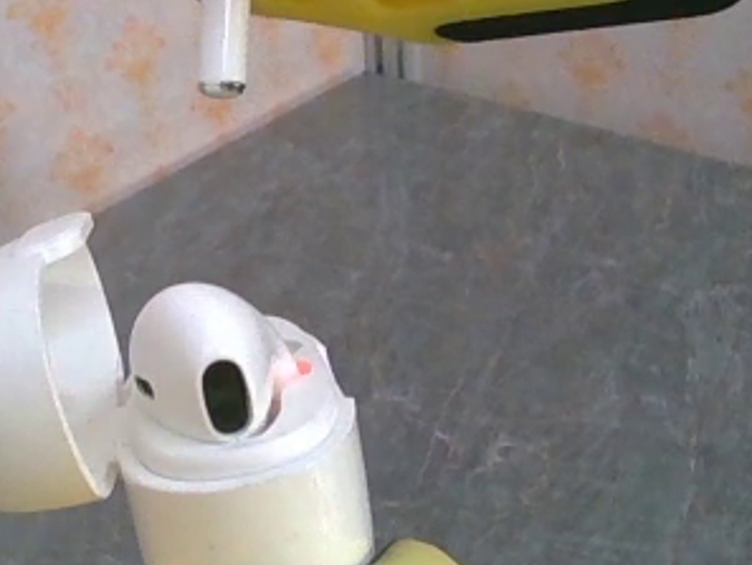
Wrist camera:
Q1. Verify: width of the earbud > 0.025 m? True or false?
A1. False.

